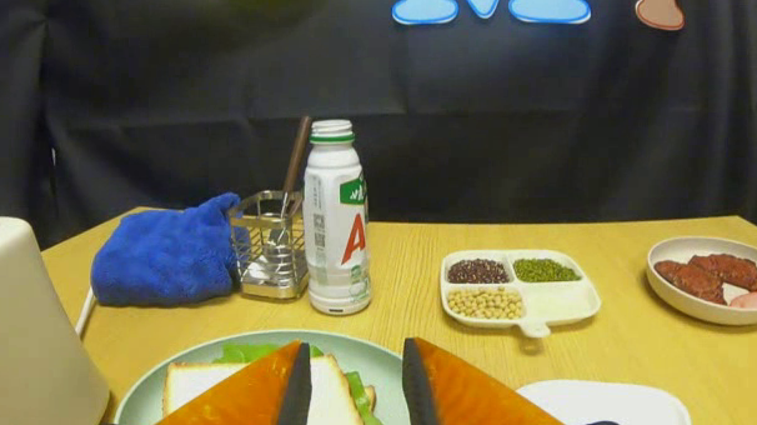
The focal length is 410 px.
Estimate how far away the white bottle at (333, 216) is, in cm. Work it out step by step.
Real size: about 5.6 cm
Opposite edges: (304, 218), (366, 215)
Apparent size = sqrt((366 - 304)^2 + (218 - 215)^2) = 62 px
Depth = focal length * real size / apparent size = 410 * 5.6 / 62 = 37.0 cm
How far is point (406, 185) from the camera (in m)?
0.725
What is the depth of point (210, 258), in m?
0.396
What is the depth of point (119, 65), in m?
0.736
